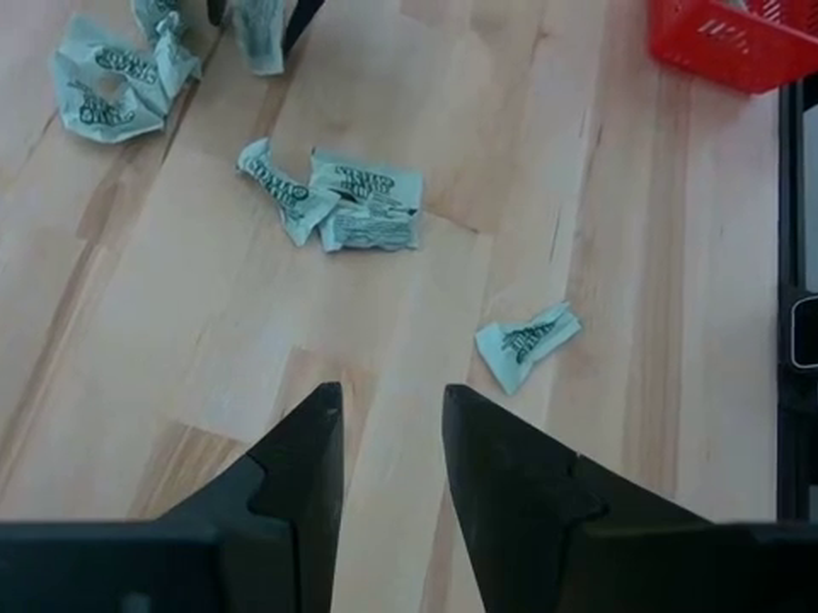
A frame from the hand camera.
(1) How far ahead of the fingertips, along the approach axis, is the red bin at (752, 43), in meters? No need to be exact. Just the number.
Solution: 0.28
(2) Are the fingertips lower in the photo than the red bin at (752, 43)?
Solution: yes
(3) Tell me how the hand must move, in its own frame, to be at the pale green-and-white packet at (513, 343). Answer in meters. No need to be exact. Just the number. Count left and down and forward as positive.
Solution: [-0.07, 0.06, 0.16]
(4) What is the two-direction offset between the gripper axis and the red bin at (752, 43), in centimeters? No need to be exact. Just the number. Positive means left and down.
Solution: [-24, -10]
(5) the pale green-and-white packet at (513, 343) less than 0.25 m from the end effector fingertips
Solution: yes
